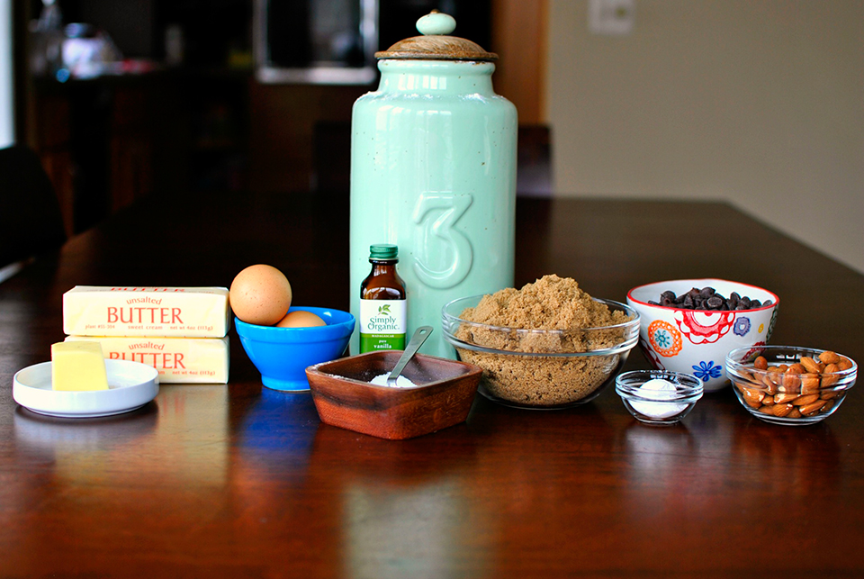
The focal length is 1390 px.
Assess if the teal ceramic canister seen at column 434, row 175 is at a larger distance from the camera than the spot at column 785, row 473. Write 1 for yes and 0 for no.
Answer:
1
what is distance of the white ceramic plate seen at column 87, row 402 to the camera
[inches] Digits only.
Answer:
39.1
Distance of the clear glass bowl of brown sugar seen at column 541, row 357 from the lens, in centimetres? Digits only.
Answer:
101.6
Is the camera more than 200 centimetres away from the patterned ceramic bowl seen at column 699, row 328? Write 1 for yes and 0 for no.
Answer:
0
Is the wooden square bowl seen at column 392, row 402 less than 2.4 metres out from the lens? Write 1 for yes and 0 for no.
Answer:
1
